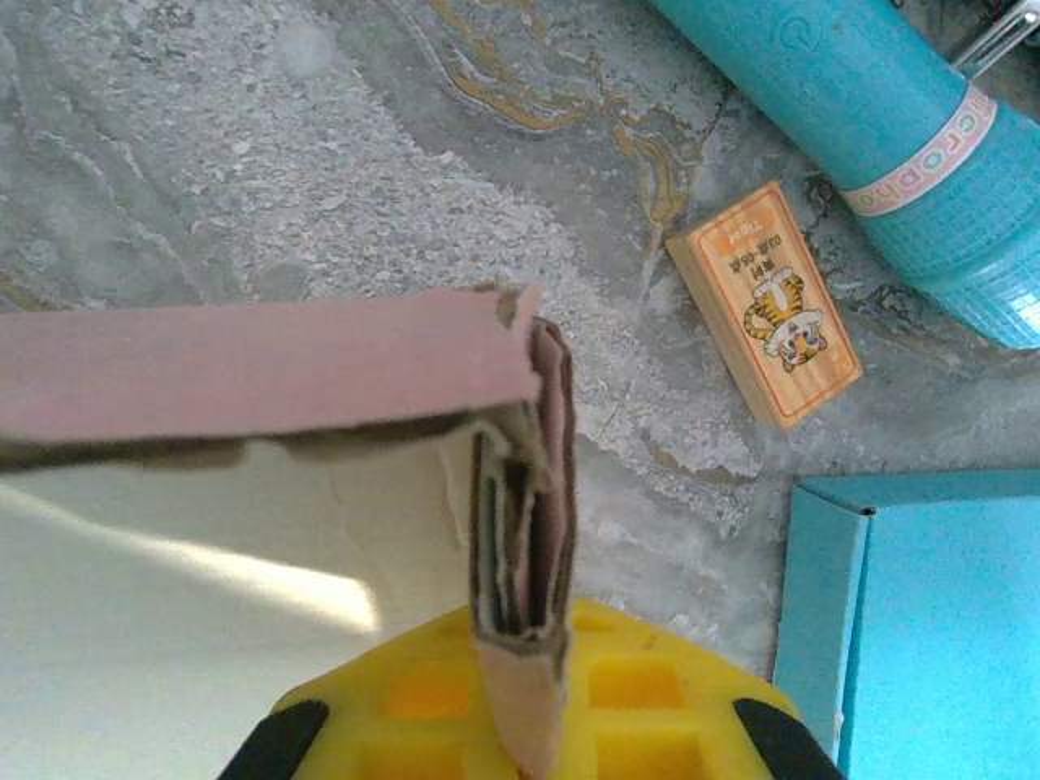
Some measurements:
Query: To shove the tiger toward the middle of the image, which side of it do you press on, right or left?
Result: Right.
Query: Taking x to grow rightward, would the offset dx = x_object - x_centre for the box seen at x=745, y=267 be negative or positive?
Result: Positive.
